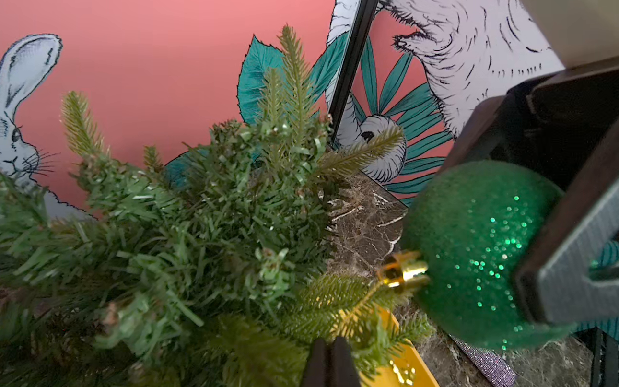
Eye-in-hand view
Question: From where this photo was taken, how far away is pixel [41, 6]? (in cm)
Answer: Depth: 37.5 centimetres.

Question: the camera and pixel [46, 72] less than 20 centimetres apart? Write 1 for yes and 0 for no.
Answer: 0

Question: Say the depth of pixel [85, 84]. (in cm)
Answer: Its depth is about 45.0 centimetres.

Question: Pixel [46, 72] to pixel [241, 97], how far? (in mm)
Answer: About 311 millimetres, straight-line.

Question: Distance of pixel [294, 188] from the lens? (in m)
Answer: Close to 0.151 metres.

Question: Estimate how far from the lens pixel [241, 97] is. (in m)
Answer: I'd estimate 0.655 metres.

